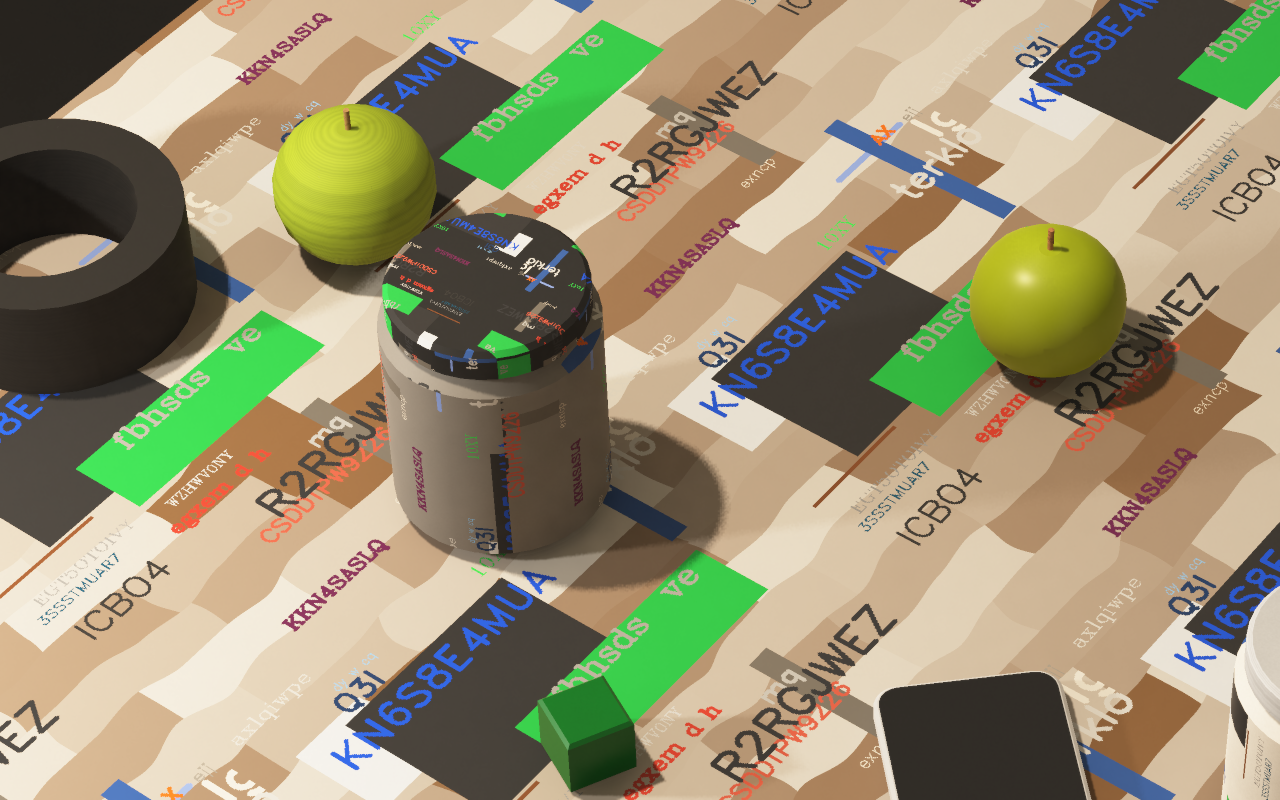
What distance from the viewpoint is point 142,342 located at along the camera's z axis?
5.707 feet

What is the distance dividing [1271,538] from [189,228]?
476 mm

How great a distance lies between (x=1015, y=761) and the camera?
5.169 ft

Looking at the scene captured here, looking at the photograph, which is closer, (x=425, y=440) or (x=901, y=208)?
(x=425, y=440)

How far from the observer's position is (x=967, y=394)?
5.643ft

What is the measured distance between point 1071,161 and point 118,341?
0.411 metres

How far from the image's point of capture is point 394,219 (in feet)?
5.740

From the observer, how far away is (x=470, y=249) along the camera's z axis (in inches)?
64.06

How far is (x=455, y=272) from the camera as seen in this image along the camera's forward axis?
1.619 meters

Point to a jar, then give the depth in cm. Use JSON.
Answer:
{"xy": [495, 383], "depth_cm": 159.9}

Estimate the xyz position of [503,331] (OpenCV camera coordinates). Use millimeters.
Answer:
(-51, -26, 1595)

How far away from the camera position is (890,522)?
1673 mm

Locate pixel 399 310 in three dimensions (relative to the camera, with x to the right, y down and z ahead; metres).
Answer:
(-0.090, -0.034, 1.605)

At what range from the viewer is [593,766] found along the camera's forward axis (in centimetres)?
157.7

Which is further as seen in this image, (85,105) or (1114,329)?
(85,105)

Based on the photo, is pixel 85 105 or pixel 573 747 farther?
pixel 85 105

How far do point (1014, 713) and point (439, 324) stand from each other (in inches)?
10.19

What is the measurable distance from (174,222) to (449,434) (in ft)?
0.618
